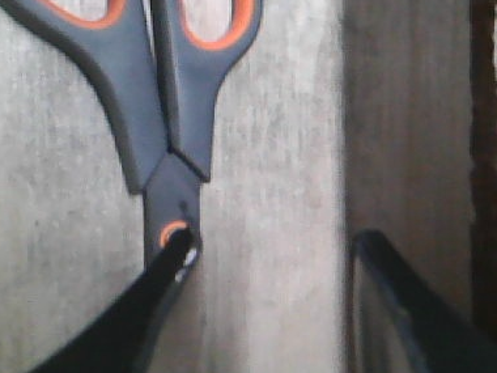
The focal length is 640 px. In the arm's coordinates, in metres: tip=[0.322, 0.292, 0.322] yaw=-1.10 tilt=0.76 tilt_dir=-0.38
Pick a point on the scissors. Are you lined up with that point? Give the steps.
Scissors: at (156, 85)
Going straight down, the gripper lands at: (128, 243)
Error right in the picture ≈ 0.003 m
Error up in the picture ≈ 0.045 m
Picture right, in the arm's axes = (cos(yaw), sin(yaw)) = (cos(-1.10), sin(-1.10)) = (0.454, -0.891)
Picture up, in the arm's axes = (-sin(yaw), cos(yaw)) = (0.891, 0.454)
Move = error right × picture right + error up × picture up = 0.003 × (0.454, -0.891) + 0.045 × (0.891, 0.454) = (0.041, 0.018) m
Target = tip + move = (0.322, 0.292) + (0.041, 0.018) = (0.363, 0.310) m
Length of the move = √(0.041² + 0.018²) = 0.045 m
Lined up (within 0.02 m)? 0.045 ≥ 0.02, so no
